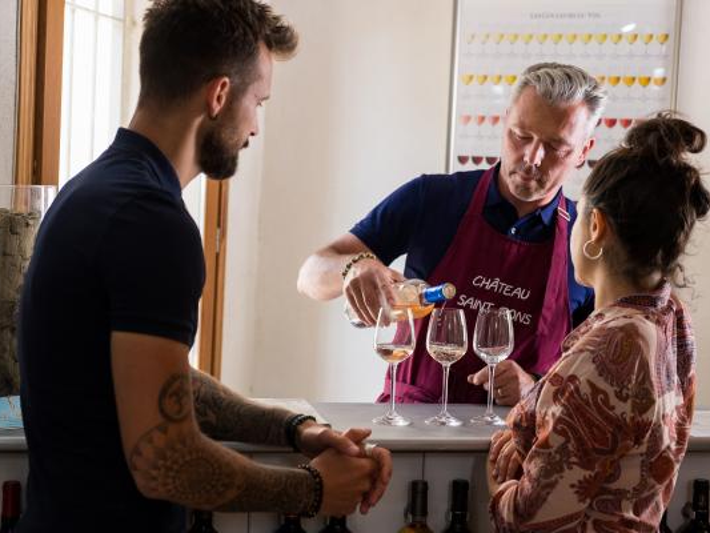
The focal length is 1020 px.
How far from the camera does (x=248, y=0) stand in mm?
1550

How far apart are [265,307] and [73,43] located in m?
1.60

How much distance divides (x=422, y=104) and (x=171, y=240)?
3075mm

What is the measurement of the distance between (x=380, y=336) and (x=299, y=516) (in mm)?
452

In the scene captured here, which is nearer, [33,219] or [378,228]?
[33,219]

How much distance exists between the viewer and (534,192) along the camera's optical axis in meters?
2.55

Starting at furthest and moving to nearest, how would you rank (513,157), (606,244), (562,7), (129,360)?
(562,7), (513,157), (606,244), (129,360)

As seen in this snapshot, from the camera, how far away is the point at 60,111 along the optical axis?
9.39 ft

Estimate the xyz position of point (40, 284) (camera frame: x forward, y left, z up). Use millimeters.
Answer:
(1333, 408, -23)

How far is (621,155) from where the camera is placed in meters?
1.55

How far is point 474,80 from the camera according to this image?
164 inches

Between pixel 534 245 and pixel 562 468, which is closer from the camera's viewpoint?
pixel 562 468

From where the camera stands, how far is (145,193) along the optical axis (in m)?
1.29

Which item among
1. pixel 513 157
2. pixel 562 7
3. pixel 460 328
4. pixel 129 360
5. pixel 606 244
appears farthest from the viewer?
pixel 562 7

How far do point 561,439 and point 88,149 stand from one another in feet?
7.60

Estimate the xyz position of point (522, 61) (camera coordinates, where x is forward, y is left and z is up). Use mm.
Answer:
(4118, -677, 825)

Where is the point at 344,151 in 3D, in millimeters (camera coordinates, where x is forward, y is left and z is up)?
(4305, 45, 485)

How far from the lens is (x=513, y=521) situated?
1477 mm

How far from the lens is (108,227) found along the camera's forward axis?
4.18 feet

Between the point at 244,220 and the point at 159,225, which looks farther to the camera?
the point at 244,220

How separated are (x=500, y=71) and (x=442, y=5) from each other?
1.19ft

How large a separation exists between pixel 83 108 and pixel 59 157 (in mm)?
406

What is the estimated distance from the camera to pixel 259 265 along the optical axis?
4395 millimetres
